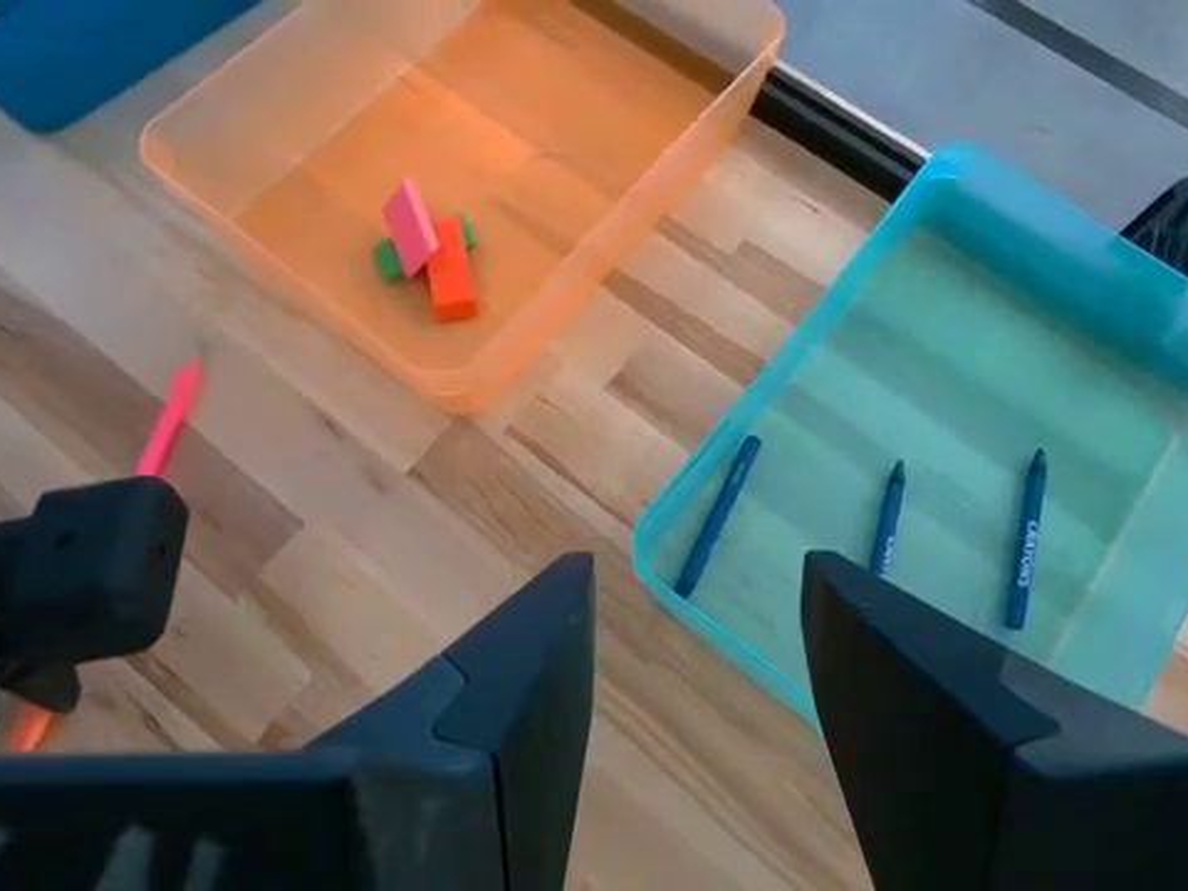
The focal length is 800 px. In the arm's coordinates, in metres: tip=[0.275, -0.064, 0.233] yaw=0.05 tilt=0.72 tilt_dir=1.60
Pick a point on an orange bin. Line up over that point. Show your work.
Orange bin: at (555, 110)
Spot straight below the gripper: (650, 695)
Error right in the picture ≈ -0.052 m
Error up in the picture ≈ 0.309 m
Picture right, in the arm's axes = (cos(yaw), sin(yaw)) = (cos(0.05), sin(0.05)) = (0.999, 0.050)
Picture up, in the arm's axes = (-sin(yaw), cos(yaw)) = (-0.050, 0.999)
Move = error right × picture right + error up × picture up = -0.052 × (0.999, 0.050) + 0.309 × (-0.050, 0.999) = (-0.067, 0.306) m
Target = tip + move = (0.275, -0.064) + (-0.067, 0.306) = (0.208, 0.242) m
Distance to move = √((-0.067)² + 0.306²) = 0.313 m
Already lined up (within 0.02 m)? 0.313 ≥ 0.02, so no
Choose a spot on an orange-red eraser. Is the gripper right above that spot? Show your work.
Orange-red eraser: at (451, 280)
Spot straight below the gripper: (650, 695)
Error right in the picture ≈ -0.097 m
Error up in the picture ≈ 0.190 m
Picture right, in the arm's axes = (cos(yaw), sin(yaw)) = (cos(0.05), sin(0.05)) = (0.999, 0.050)
Picture up, in the arm's axes = (-sin(yaw), cos(yaw)) = (-0.050, 0.999)
Move = error right × picture right + error up × picture up = -0.097 × (0.999, 0.050) + 0.190 × (-0.050, 0.999) = (-0.106, 0.185) m
Target = tip + move = (0.275, -0.064) + (-0.106, 0.185) = (0.169, 0.121) m
Distance to move = √((-0.106)² + 0.185²) = 0.213 m
Lined up (within 0.02 m)? 0.213 ≥ 0.02, so no
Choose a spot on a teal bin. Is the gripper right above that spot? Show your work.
Teal bin: at (1006, 337)
Spot straight below the gripper: (650, 695)
Error right in the picture ≈ 0.184 m
Error up in the picture ≈ 0.177 m
Picture right, in the arm's axes = (cos(yaw), sin(yaw)) = (cos(0.05), sin(0.05)) = (0.999, 0.050)
Picture up, in the arm's axes = (-sin(yaw), cos(yaw)) = (-0.050, 0.999)
Move = error right × picture right + error up × picture up = 0.184 × (0.999, 0.050) + 0.177 × (-0.050, 0.999) = (0.175, 0.186) m
Target = tip + move = (0.275, -0.064) + (0.175, 0.186) = (0.450, 0.122) m
Distance to move = √(0.175² + 0.186²) = 0.255 m
Lined up (within 0.02 m)? 0.255 ≥ 0.02, so no
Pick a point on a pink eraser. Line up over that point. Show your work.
Pink eraser: at (412, 231)
Spot straight below the gripper: (650, 695)
Error right in the picture ≈ -0.116 m
Error up in the picture ≈ 0.212 m
Picture right, in the arm's axes = (cos(yaw), sin(yaw)) = (cos(0.05), sin(0.05)) = (0.999, 0.050)
Picture up, in the arm's axes = (-sin(yaw), cos(yaw)) = (-0.050, 0.999)
Move = error right × picture right + error up × picture up = -0.116 × (0.999, 0.050) + 0.212 × (-0.050, 0.999) = (-0.126, 0.206) m
Target = tip + move = (0.275, -0.064) + (-0.126, 0.206) = (0.149, 0.142) m
Distance to move = √((-0.126)² + 0.206²) = 0.241 m
Already lined up (within 0.02 m)? 0.241 ≥ 0.02, so no
